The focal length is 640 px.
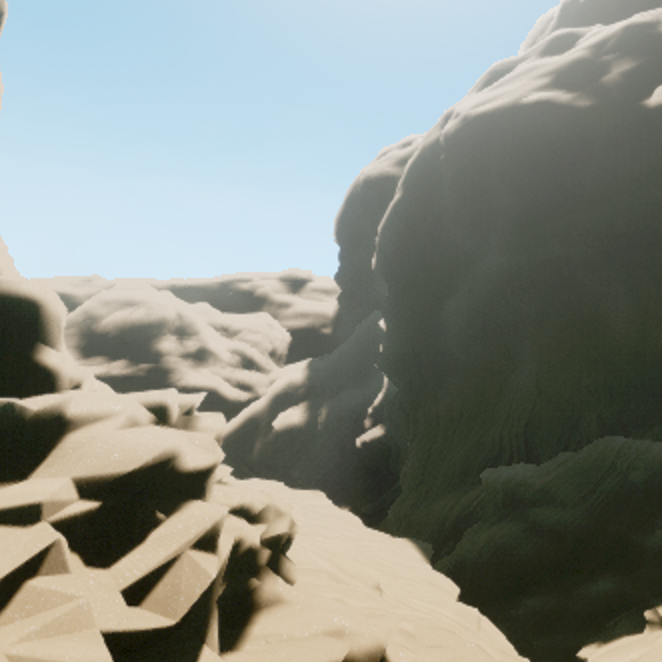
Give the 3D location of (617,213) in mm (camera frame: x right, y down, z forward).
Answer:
(13894, -5742, 29045)

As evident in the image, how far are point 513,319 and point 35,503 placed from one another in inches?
1395

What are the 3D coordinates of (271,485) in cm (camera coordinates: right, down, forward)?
(-228, 624, 2826)

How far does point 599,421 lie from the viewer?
28.0m

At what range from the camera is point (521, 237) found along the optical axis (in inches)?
1336

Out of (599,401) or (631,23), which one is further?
(631,23)

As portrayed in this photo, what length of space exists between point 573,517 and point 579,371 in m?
10.5

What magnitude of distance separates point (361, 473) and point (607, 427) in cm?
3623

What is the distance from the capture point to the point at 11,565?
4.31m

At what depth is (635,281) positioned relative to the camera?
1064 inches

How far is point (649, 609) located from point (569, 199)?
22.4m

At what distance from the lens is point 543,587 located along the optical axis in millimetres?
20528

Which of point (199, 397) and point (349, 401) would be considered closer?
point (199, 397)

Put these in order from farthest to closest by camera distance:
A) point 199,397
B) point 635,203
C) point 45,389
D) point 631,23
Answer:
point 631,23, point 635,203, point 199,397, point 45,389

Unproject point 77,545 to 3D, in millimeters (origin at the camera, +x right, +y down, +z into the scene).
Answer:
(-1772, 1487, 5061)

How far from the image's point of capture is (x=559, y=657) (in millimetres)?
16991

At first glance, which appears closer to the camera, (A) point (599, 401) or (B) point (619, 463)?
(B) point (619, 463)

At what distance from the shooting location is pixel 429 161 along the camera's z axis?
4676 cm

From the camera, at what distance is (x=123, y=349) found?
8244cm

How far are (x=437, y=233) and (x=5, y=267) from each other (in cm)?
2861

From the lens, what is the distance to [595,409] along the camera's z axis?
95.4 feet

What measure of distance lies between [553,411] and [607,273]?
25.1 feet

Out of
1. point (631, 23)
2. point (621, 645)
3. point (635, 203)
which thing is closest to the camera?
point (621, 645)
